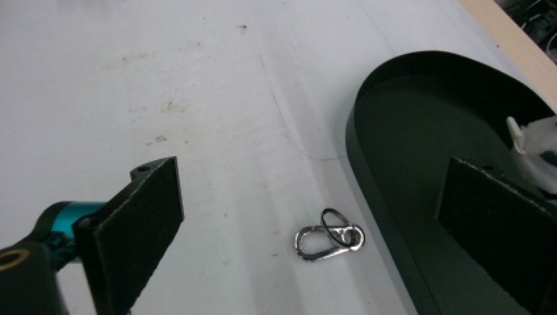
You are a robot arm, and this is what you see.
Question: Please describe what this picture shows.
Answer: A small silver carabiner with a ring lies on a white surface beside a dark, rounded tray containing a whitish item, with black gripper jaws visible on either side.

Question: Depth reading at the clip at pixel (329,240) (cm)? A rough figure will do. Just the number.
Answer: 20

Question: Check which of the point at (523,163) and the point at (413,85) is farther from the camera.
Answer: point at (413,85)

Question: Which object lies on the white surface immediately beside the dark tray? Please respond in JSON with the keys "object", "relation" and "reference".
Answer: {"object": "metal carabiner clip", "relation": "next to", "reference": "dark tray"}

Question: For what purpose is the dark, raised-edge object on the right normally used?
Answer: Holding or carrying items

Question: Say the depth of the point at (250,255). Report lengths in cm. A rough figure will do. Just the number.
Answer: 19

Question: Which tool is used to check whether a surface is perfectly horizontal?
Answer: A spirit level

